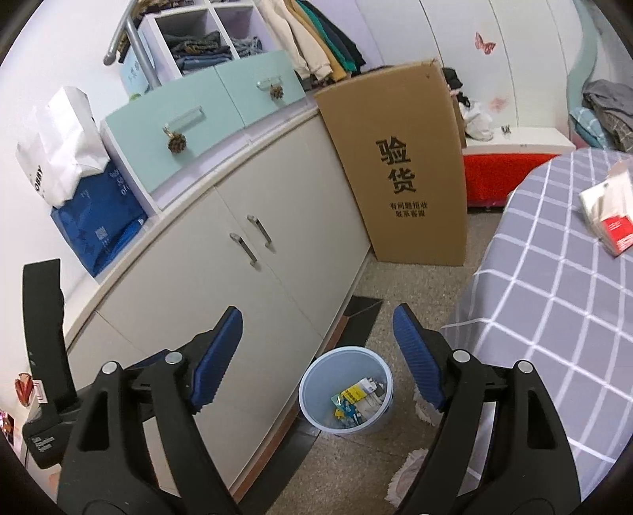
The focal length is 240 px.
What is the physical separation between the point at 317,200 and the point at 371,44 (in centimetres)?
99.0

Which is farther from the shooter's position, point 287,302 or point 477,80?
point 477,80

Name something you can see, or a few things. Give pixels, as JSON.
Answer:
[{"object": "tissue pack", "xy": [607, 210]}]

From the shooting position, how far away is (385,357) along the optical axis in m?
0.799

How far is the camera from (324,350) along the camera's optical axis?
2.940ft

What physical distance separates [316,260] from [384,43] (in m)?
1.226

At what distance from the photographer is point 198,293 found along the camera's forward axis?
1.604 ft

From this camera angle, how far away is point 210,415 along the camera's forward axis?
0.480 m

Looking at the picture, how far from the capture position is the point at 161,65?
0.447 m

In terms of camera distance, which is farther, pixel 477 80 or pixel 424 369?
pixel 477 80

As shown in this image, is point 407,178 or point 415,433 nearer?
point 415,433

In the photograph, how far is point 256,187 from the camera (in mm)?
615

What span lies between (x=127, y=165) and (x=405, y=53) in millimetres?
1377

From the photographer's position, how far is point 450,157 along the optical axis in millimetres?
679

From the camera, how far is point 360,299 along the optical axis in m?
1.055

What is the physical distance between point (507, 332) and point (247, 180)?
60.5cm

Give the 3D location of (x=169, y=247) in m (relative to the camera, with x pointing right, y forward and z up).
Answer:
(-0.301, 0.432, -0.007)

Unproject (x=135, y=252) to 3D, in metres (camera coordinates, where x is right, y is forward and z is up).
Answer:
(-0.346, 0.371, -0.016)
